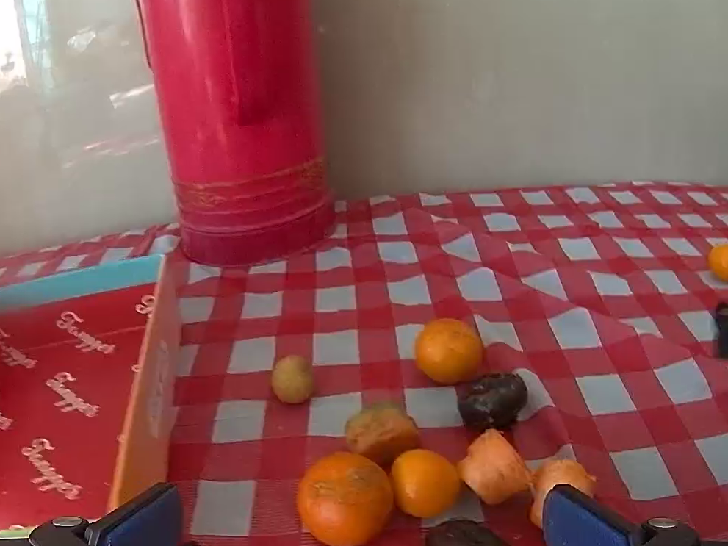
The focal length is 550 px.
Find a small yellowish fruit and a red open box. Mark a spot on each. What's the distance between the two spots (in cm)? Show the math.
Small yellowish fruit: at (292, 378), depth ≈ 30.7 cm
Red open box: at (20, 408), depth ≈ 32.3 cm
Difference in the image plane ≈ 19.6 cm
Depth difference = 32.3 − 30.7 = 1.6 cm
Total distance = √(difference in the image plane² + depth difference²) = √(19.6² + 1.6²) = 19.7 cm
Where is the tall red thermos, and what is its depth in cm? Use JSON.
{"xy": [241, 70], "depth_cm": 34.9}
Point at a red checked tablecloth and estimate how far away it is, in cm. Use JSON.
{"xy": [623, 290], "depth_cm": 38.8}
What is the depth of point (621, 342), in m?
0.334
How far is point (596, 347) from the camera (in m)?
0.337
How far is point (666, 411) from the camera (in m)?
0.285
